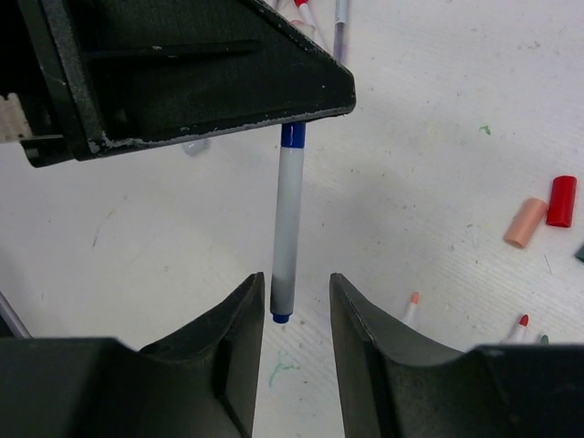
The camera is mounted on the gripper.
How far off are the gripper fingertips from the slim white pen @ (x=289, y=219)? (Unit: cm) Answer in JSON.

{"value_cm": 3}

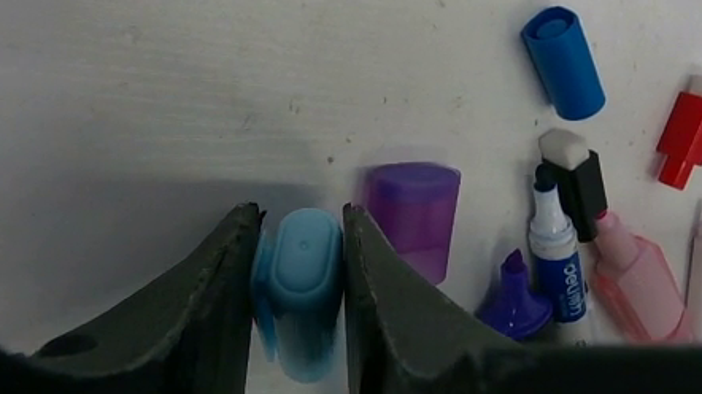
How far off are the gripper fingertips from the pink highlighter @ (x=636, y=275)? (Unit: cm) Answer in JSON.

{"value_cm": 14}

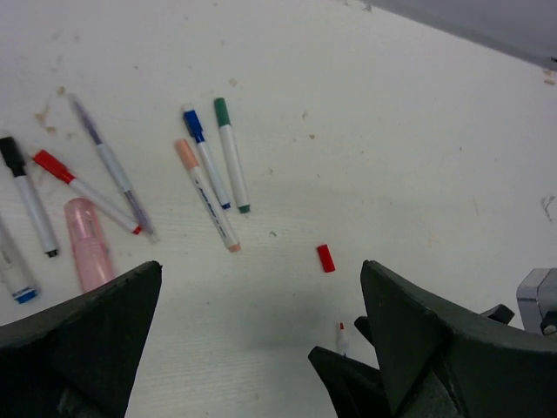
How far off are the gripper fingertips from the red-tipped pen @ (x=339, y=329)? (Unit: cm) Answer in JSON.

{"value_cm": 26}

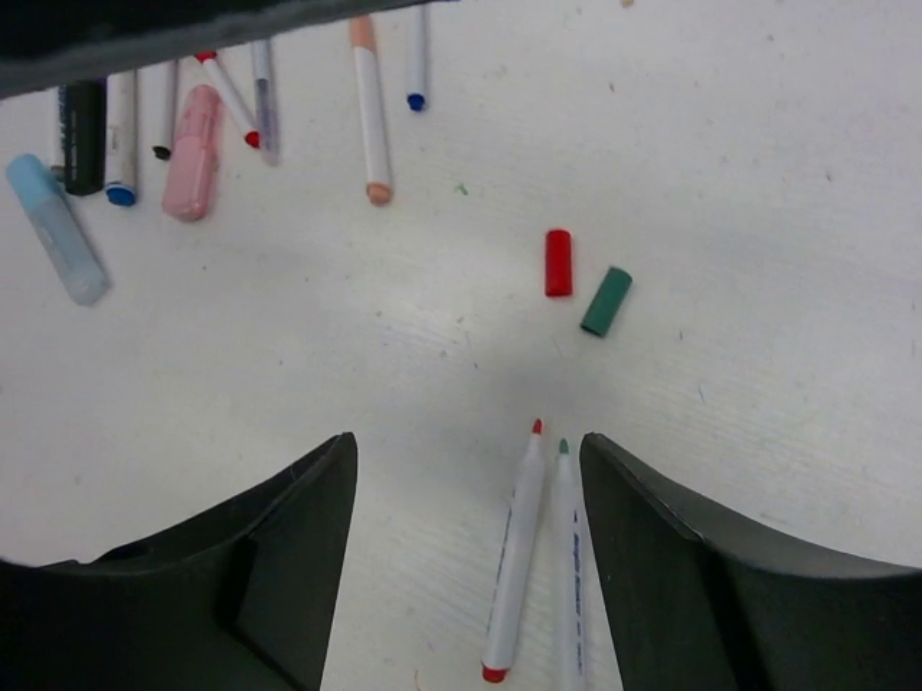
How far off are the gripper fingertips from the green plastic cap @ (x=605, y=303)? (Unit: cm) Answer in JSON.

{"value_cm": 13}

